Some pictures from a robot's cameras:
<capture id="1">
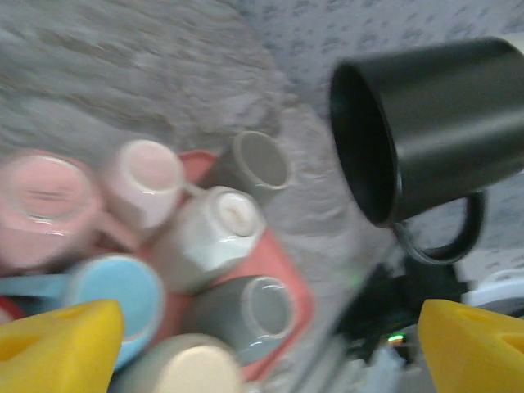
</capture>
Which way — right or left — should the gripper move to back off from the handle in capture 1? right
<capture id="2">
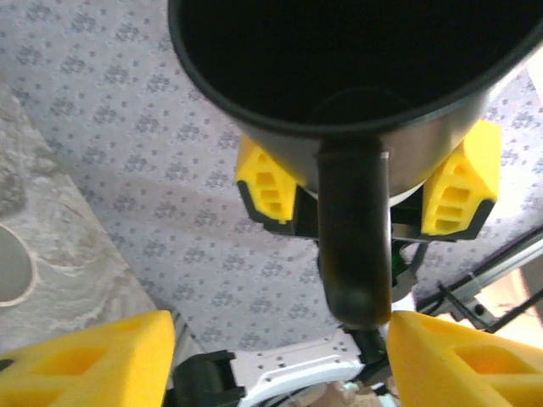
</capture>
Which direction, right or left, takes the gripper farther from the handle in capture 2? left
